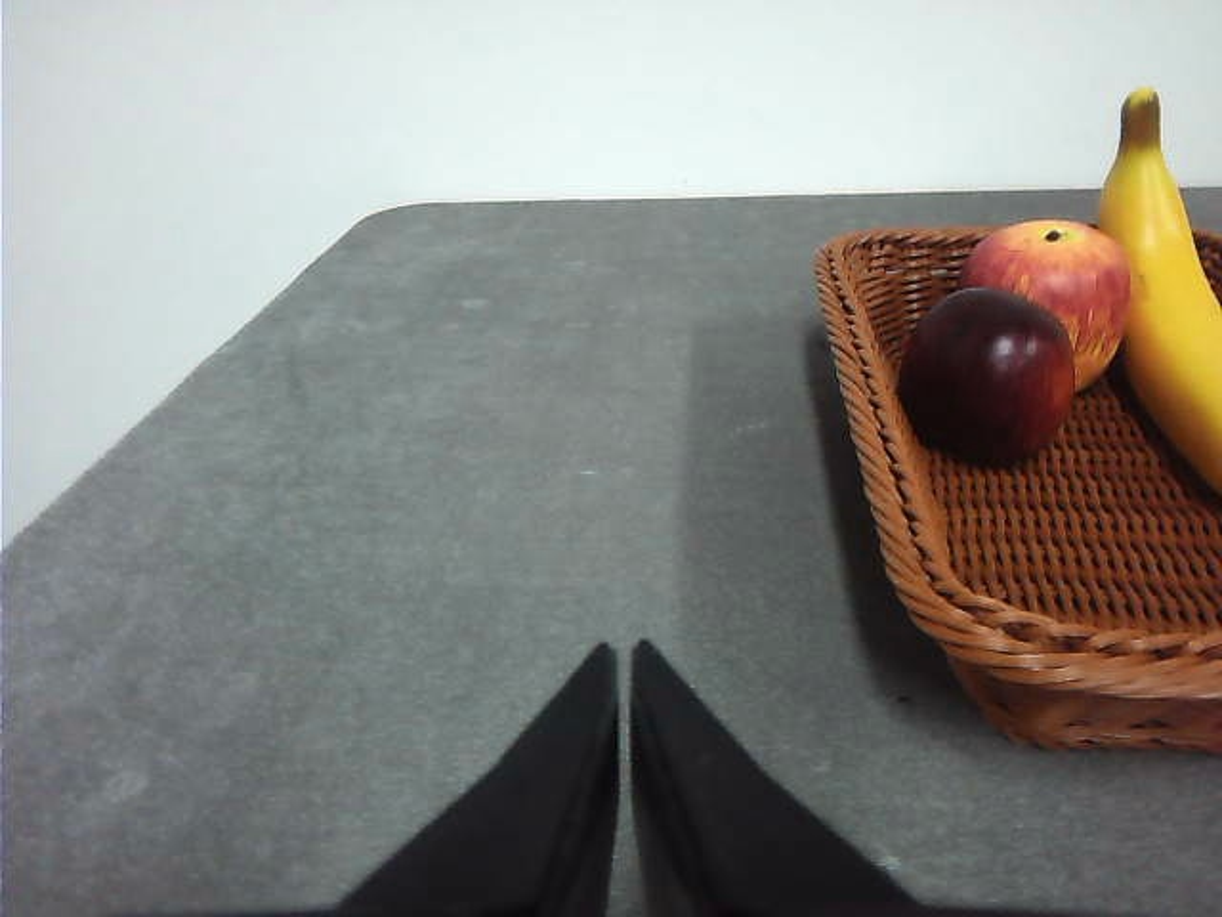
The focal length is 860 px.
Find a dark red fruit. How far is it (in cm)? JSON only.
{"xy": [986, 371], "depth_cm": 31.8}
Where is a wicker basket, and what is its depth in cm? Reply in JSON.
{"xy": [1062, 574], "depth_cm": 29.1}
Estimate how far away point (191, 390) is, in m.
0.448
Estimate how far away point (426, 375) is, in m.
0.453
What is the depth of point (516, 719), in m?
0.261
